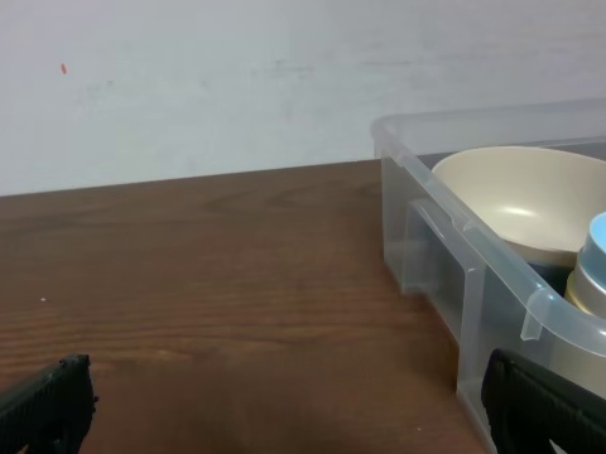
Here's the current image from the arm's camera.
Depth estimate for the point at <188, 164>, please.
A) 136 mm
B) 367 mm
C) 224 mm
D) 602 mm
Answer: D
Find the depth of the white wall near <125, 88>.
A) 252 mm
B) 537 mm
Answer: B
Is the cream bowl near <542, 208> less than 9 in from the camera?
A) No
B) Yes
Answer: A
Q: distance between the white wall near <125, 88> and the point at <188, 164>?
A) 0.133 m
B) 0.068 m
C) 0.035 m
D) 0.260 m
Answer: A
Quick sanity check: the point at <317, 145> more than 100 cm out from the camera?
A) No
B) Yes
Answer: A
